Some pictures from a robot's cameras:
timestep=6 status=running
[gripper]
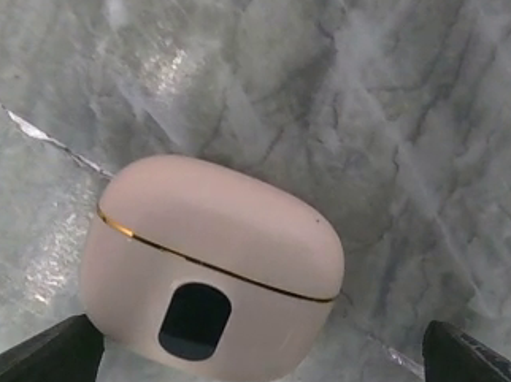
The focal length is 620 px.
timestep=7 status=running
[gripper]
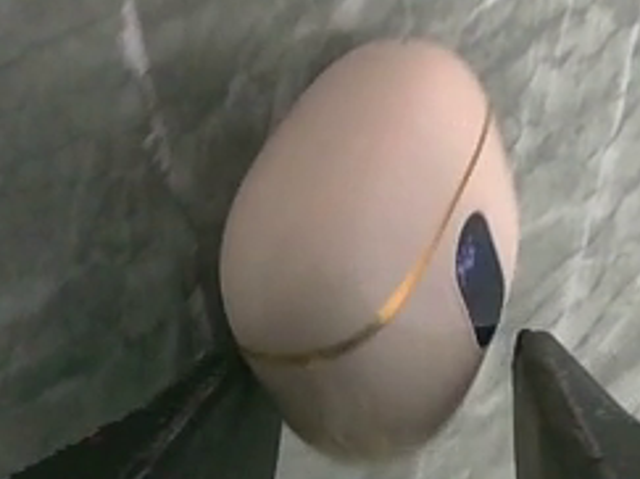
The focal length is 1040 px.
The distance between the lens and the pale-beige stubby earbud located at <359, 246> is 11.7 cm.
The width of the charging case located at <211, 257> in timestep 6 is 5.3 cm.
